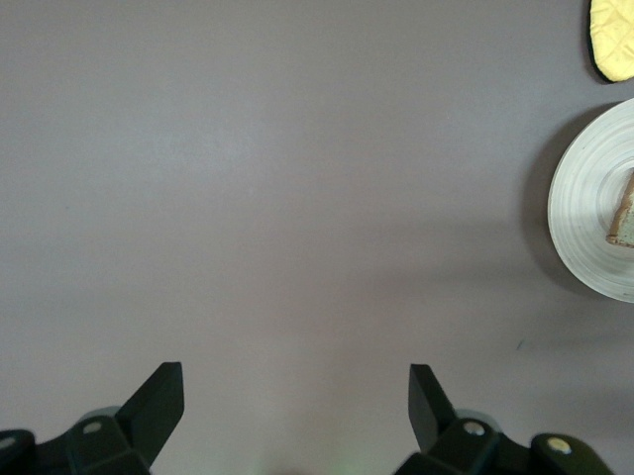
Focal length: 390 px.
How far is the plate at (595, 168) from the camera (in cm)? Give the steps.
Physical size ≈ 23.7 cm
Edges: (590, 123), (590, 287)
Apparent size = 287 - 123 = 164 px
Distance from the camera = focal length * physical size / apparent size = 390 * 23.7 / 164 = 56.4 cm
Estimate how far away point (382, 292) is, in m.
0.610
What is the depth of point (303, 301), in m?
0.616
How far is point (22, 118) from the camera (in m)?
0.580
